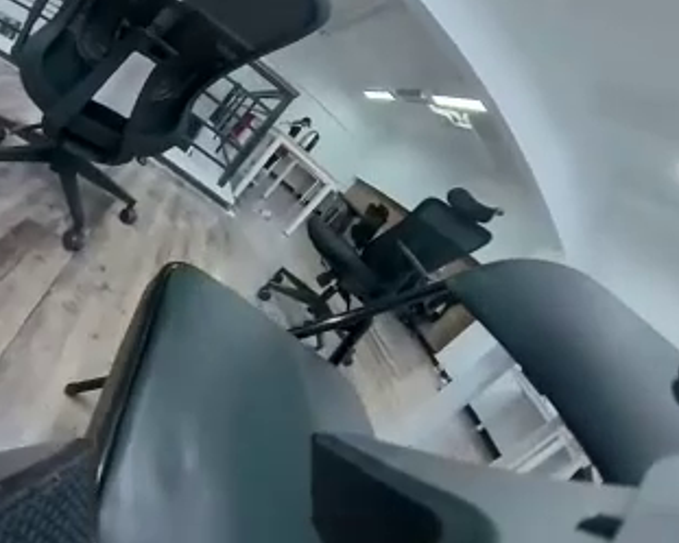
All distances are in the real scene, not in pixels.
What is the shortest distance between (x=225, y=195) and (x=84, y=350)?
2058 millimetres

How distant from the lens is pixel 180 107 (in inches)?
30.85

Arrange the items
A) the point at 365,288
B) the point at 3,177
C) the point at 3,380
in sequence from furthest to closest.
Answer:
the point at 365,288, the point at 3,177, the point at 3,380

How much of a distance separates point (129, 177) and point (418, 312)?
442.9cm

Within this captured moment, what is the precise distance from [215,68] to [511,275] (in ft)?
2.616

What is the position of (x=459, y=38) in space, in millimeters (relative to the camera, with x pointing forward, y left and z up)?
(2499, -1095, 1823)

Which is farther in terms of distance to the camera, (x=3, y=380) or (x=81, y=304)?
(x=81, y=304)

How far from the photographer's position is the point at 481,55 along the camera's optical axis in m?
2.633

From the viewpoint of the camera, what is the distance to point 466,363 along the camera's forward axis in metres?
4.340

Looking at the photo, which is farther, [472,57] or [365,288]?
[472,57]

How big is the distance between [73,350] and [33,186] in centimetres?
69.3

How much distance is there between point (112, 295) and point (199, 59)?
687 mm

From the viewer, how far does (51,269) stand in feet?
2.055

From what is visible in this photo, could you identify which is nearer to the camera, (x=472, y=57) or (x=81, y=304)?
(x=81, y=304)

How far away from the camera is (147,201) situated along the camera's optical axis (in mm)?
1408

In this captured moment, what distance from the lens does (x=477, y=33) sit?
2529 mm

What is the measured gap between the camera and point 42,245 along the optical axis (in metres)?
0.647

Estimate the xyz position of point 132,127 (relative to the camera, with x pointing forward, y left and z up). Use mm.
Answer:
(675, 491, 378)

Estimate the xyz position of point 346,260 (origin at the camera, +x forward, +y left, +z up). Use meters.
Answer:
(1.550, -0.031, 0.049)

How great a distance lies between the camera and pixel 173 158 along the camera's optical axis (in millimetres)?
2164

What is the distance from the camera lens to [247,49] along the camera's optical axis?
2.321 feet

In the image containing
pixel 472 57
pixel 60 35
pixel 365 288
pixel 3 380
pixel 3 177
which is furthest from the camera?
pixel 472 57

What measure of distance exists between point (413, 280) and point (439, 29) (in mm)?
2160
